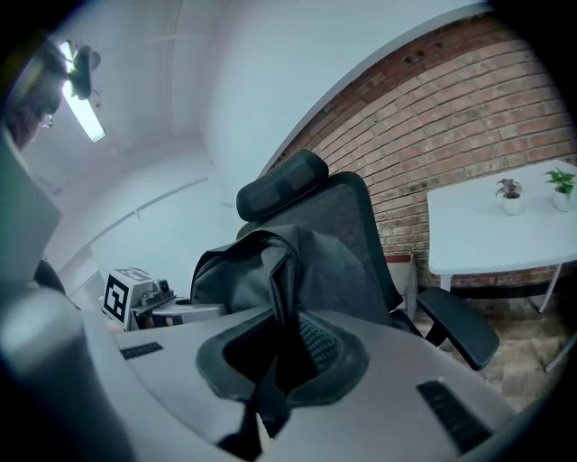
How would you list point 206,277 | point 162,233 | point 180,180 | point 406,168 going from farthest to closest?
point 180,180
point 162,233
point 406,168
point 206,277

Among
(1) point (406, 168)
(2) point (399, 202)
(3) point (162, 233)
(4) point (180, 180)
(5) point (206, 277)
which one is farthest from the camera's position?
(4) point (180, 180)

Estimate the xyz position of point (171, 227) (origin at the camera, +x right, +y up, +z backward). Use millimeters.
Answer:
(-1631, 64, -1550)

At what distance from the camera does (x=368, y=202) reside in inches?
15.86

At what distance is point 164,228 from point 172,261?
1.521 ft

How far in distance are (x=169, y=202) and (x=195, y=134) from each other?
1301 mm

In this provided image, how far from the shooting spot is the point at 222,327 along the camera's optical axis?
6.7 centimetres

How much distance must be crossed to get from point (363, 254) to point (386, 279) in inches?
4.71

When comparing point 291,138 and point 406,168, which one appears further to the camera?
point 291,138

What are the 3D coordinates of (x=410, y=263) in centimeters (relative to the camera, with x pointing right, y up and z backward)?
(76.3, -19.2, -67.9)

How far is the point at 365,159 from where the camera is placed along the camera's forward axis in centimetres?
67.4

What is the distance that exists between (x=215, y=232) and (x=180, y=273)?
762 millimetres

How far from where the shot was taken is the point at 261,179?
1.699ft

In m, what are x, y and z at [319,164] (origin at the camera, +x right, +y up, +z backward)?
(0.097, 0.216, -0.403)

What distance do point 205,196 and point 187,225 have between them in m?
0.510

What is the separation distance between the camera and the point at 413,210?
1.961 ft

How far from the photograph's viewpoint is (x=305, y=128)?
2.694 ft

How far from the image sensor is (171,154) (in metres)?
1.599

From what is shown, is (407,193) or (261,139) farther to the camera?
(261,139)

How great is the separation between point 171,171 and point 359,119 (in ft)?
7.969

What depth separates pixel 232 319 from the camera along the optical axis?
80 millimetres

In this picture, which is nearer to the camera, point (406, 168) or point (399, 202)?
point (406, 168)

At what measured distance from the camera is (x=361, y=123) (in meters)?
0.578
